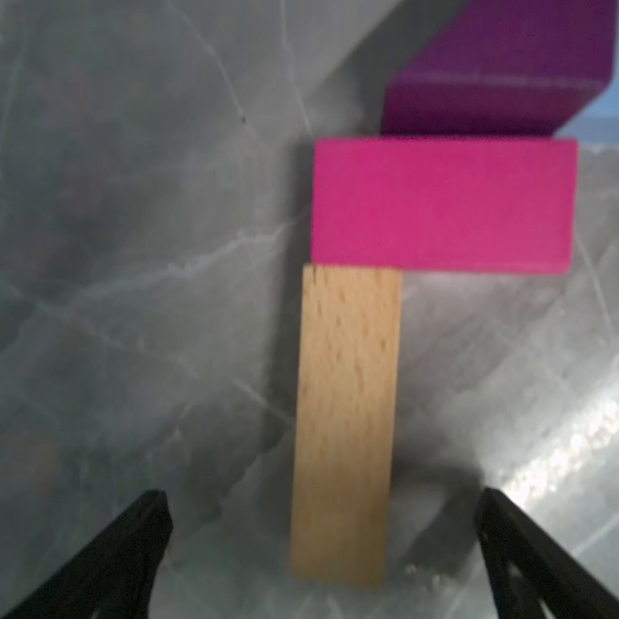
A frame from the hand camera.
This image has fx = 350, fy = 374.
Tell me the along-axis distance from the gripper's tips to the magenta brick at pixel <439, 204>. 2 centimetres more.
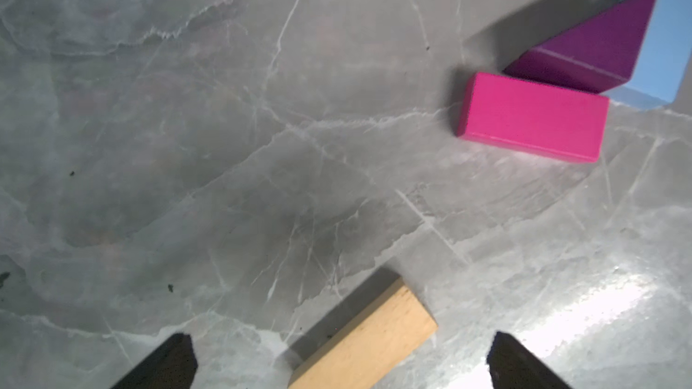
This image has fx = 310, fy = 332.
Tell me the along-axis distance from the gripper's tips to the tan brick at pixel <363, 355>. 3 centimetres more.
